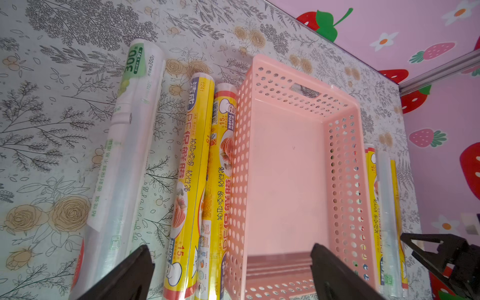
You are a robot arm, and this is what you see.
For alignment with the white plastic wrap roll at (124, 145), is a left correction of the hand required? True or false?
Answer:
true
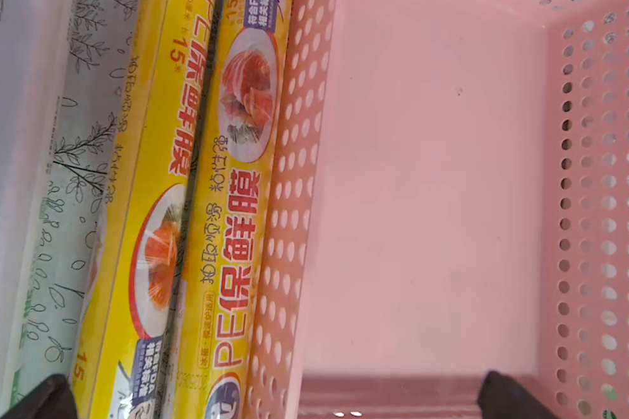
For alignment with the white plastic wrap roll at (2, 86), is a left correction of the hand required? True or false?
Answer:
true
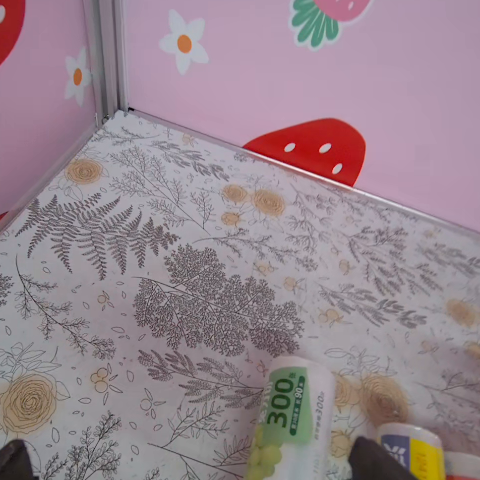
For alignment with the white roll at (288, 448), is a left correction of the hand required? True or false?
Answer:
false
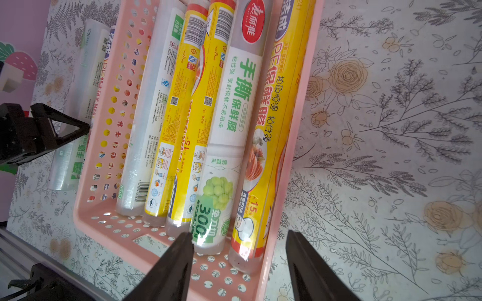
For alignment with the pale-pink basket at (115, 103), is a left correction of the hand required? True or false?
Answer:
true
